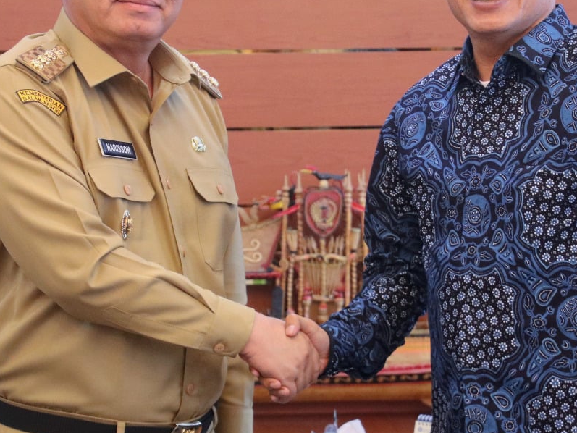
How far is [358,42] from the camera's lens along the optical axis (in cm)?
347

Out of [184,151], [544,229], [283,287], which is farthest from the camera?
[283,287]

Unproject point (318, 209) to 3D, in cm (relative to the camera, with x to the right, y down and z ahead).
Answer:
(9, -2, 325)

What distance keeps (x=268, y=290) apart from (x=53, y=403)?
1.74 meters

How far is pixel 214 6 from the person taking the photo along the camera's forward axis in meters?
3.46

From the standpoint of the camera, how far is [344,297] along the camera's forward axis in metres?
3.25

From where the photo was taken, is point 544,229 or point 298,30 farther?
point 298,30

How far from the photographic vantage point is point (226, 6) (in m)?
3.47

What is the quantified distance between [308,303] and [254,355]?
4.59 feet

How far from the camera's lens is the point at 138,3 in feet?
5.90

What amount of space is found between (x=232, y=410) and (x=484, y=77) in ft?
2.69

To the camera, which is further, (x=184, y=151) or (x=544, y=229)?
(x=184, y=151)

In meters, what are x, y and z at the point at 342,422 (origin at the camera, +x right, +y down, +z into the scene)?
(0.18, 0.69, 3.45)

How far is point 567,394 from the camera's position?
1587 millimetres

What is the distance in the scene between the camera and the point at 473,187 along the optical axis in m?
1.67

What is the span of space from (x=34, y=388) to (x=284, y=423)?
1817 mm

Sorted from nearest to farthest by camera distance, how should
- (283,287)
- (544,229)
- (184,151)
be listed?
(544,229), (184,151), (283,287)

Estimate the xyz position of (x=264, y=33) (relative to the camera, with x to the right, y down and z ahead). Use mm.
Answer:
(-80, -619, 3480)

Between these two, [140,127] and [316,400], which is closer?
[140,127]

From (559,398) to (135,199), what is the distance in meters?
0.78

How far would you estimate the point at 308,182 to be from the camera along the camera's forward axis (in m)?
3.51

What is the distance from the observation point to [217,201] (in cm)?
193

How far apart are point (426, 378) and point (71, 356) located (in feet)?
5.72
